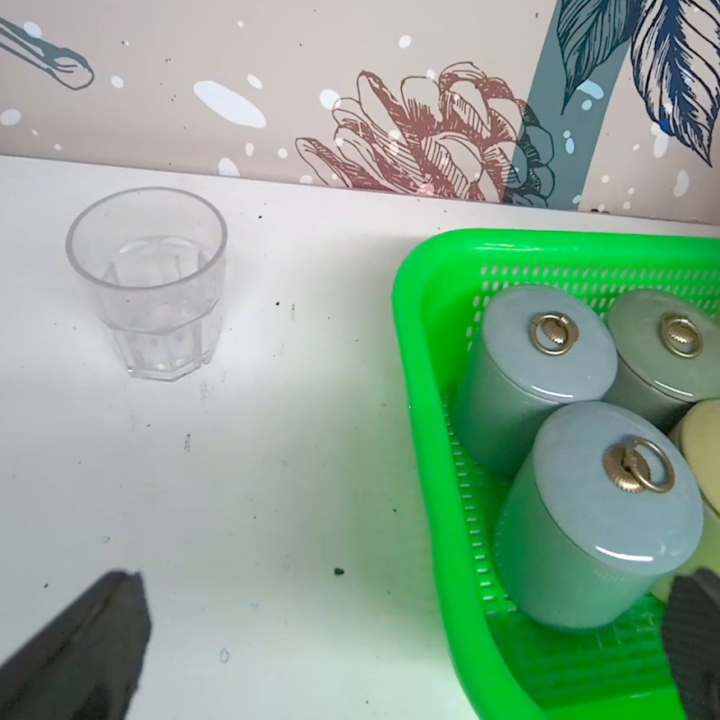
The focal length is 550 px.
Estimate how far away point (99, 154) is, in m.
0.51
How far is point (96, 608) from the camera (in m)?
0.08
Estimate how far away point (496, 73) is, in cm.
50.1
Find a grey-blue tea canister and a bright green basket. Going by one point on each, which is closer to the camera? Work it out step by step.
Grey-blue tea canister: pixel (602, 509), depth ~ 22.5 cm
Bright green basket: pixel (608, 704), depth ~ 27.1 cm
Depths: 22.5 < 27.1
Answer: grey-blue tea canister
